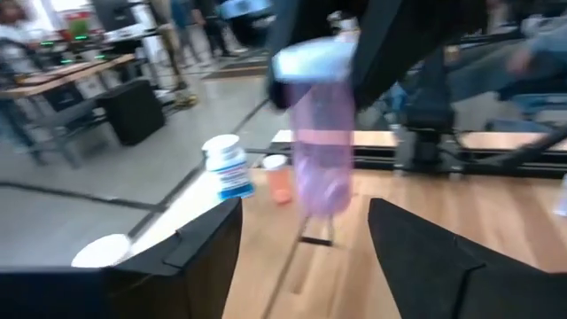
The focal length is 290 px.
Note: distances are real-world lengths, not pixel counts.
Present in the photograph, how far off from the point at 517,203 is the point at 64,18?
4506 mm

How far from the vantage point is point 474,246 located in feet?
0.223

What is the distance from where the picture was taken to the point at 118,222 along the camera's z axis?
205.7 centimetres

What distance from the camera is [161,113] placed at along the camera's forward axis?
11.331 feet

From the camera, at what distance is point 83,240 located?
194.3cm

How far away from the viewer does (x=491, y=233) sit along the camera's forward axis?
454mm

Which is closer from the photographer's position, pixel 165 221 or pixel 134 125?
pixel 165 221

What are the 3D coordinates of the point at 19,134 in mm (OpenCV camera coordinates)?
(-2901, -303, 3101)

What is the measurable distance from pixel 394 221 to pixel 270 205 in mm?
298

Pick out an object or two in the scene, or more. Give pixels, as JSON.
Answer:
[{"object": "motion-blurred pink bottle", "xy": [321, 146]}]

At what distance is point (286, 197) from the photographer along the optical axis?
375 millimetres

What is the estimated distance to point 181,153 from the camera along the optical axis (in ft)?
9.389

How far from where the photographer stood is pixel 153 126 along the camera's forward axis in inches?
132.02

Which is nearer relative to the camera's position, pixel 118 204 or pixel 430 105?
pixel 430 105

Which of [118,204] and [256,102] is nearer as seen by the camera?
[118,204]

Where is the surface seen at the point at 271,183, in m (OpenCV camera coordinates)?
(-0.018, 0.028, 0.367)

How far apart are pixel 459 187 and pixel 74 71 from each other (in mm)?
3585

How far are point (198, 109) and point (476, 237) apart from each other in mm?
3851
